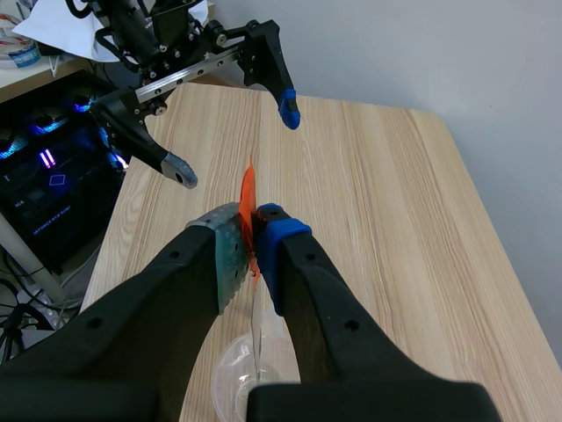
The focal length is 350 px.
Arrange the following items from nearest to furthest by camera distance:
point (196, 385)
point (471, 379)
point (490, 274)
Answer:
point (196, 385), point (471, 379), point (490, 274)

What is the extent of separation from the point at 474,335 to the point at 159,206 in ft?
1.527

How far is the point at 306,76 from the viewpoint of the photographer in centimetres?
83.4

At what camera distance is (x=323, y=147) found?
625 mm

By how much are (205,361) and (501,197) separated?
723mm

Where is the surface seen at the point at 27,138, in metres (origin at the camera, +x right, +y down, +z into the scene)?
(-0.660, -0.181, 0.866)

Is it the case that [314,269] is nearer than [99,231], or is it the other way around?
[314,269]

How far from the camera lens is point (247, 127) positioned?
627 mm

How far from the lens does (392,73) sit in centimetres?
72.8

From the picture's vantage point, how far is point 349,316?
2.67 inches

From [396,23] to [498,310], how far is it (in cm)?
54.0

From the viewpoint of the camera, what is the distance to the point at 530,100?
625mm

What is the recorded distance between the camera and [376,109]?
721 mm

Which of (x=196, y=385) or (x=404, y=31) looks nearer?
(x=196, y=385)

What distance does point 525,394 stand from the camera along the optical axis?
410 millimetres

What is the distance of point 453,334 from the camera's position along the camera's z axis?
444 mm

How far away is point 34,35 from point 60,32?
0.135ft

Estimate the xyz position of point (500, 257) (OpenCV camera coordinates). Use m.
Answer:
(0.336, 0.075, 0.532)

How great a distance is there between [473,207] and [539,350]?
236mm

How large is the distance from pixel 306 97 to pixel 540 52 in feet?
1.354

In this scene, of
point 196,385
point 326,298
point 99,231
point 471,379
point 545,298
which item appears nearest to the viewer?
point 326,298

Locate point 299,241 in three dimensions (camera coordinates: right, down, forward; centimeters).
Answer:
(0.4, 0.9, 10.0)

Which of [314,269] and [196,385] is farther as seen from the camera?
[196,385]
